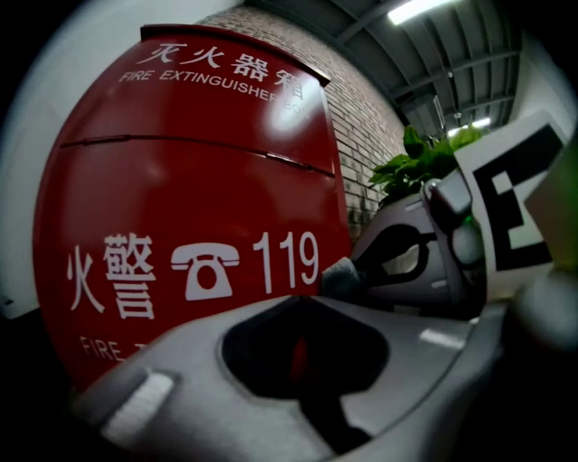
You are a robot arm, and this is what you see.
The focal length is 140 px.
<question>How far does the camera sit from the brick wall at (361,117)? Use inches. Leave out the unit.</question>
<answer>27.8</answer>
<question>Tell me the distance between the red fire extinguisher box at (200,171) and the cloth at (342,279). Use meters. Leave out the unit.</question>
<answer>0.152</answer>
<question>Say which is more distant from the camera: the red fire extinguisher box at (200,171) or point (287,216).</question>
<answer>point (287,216)</answer>
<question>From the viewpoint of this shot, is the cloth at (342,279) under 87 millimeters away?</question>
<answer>No.</answer>
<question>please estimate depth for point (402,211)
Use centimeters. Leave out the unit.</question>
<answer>10.2</answer>
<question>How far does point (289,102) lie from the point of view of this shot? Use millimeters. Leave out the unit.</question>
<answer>135</answer>
